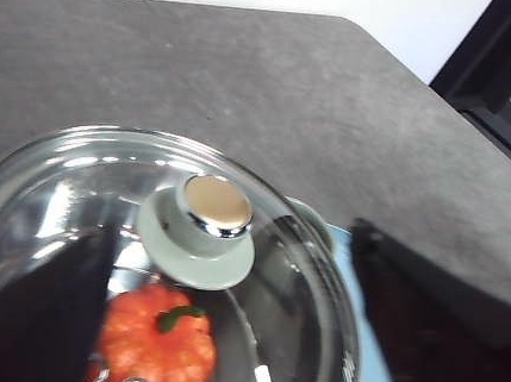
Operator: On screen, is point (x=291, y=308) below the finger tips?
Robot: Yes
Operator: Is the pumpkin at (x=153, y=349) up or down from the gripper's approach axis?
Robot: Down
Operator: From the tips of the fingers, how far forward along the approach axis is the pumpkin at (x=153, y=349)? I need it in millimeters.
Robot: Approx. 106 mm
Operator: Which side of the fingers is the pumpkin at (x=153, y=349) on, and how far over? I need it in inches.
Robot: Left by 1.7 in
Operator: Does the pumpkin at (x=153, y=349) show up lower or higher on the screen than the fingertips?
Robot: Lower
